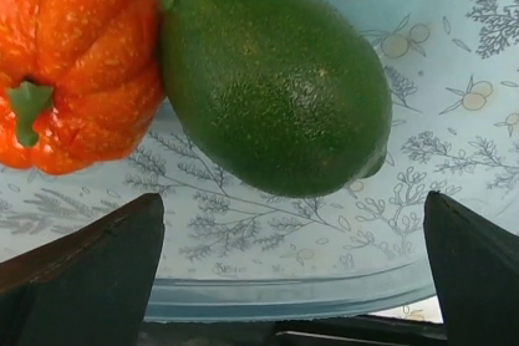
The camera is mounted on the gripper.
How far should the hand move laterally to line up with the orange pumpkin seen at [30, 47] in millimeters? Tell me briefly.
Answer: Roughly 75 mm left for the orange pumpkin seen at [30, 47].
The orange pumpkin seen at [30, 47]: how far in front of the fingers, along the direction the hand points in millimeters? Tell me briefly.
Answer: Estimated 28 mm.
